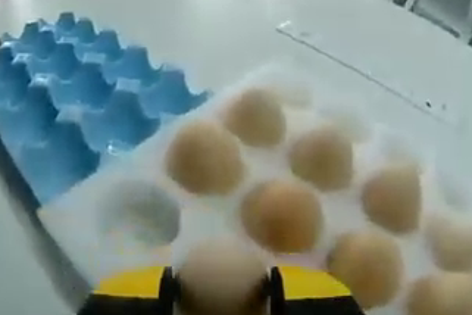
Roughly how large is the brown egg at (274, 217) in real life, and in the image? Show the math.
Actual span ≈ 4.1 cm
Edge pixels: (241, 217), (321, 217)
Span in the image = 321 − 241 = 80 px
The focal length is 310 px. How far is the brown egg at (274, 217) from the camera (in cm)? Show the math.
Depth = focal length × actual span ÷ span in the image = 310 × 4.1 ÷ 80 = 15.9 cm
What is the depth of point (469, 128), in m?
0.317
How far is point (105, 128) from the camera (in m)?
0.198
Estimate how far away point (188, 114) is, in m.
0.205
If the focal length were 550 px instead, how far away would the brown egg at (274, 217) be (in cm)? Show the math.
Depth = focal length × actual span ÷ span in the image = 550 × 4.1 ÷ 80 = 28.2 cm
